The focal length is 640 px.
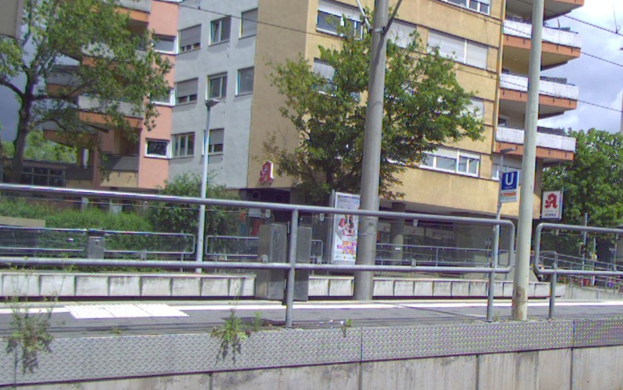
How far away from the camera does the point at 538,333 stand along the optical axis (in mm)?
5791

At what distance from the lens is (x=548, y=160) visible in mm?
36139

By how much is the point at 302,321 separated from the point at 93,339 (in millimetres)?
1649

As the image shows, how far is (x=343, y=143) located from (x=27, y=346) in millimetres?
22196

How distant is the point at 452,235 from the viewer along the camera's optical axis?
3527 cm

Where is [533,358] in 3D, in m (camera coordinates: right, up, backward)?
(2.10, -1.47, -5.75)

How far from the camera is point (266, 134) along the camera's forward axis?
1223 inches

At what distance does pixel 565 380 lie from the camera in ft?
19.4

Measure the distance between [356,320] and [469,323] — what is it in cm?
104

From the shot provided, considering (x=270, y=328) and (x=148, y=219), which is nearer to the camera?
(x=270, y=328)

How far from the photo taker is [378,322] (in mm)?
5008

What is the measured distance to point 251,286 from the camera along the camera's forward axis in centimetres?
493

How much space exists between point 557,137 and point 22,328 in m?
34.6

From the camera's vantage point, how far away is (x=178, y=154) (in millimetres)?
35565

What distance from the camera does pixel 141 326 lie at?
451cm

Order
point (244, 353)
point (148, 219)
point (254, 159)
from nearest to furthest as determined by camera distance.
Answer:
point (244, 353), point (148, 219), point (254, 159)

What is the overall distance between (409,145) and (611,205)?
773 inches

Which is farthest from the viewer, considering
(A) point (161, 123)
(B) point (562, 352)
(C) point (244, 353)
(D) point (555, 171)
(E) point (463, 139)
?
(D) point (555, 171)

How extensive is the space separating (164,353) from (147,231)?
21241mm

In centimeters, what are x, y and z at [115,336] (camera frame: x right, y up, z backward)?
(-124, -87, -412)

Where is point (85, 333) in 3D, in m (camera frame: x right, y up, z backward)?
(-1.38, -0.82, -3.97)

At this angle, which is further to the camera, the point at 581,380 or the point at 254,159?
the point at 254,159

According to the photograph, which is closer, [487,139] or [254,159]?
[254,159]
